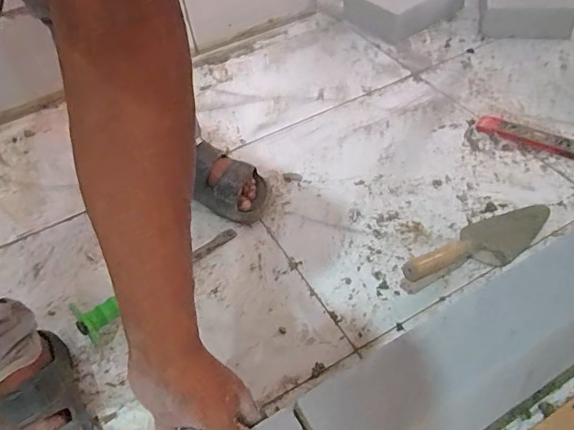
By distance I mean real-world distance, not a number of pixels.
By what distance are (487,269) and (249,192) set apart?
16.27 inches

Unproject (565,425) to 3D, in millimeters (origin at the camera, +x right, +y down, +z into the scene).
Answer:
(339, 256, 543)

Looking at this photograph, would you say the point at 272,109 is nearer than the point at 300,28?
Yes

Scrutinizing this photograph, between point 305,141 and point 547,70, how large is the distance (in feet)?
1.87

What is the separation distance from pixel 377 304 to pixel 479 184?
1.021 ft

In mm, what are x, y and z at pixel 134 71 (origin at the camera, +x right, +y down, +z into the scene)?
(-91, -86, 293)

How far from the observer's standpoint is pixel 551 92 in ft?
3.20

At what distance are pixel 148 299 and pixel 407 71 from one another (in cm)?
91.7

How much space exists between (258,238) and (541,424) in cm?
48.8

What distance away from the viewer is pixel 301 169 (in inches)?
35.41

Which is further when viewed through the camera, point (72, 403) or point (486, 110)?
point (486, 110)

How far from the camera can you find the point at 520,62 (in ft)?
3.45

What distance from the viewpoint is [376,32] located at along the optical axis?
120.6 centimetres

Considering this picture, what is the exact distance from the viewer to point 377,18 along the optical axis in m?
1.23

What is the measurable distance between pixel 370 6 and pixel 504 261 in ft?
2.77

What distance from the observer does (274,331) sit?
0.67m

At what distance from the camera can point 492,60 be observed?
1.06m

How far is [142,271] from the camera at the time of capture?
325 millimetres

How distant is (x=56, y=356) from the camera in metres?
0.64

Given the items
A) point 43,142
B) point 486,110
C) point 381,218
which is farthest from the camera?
point 43,142

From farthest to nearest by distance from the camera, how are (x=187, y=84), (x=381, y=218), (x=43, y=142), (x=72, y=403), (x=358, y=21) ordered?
1. (x=358, y=21)
2. (x=43, y=142)
3. (x=381, y=218)
4. (x=72, y=403)
5. (x=187, y=84)

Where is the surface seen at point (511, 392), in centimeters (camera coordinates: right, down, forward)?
(22.5, 17.7, 45.2)
